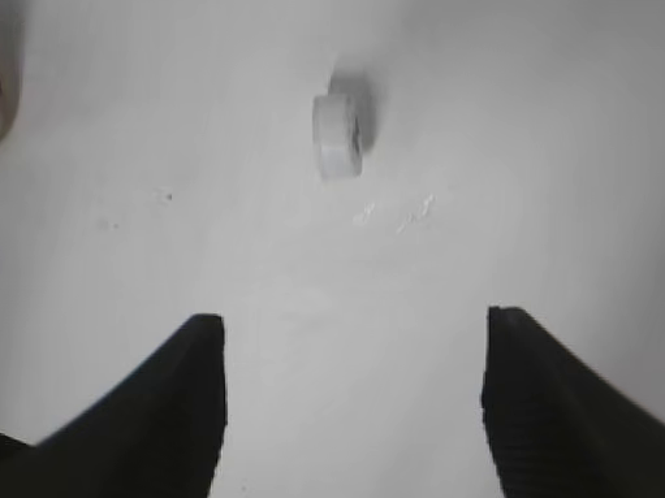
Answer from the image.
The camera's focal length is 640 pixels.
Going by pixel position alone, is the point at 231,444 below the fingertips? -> Yes.
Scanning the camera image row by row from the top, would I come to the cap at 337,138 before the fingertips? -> Yes.
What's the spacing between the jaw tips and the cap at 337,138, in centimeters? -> 10.1cm.
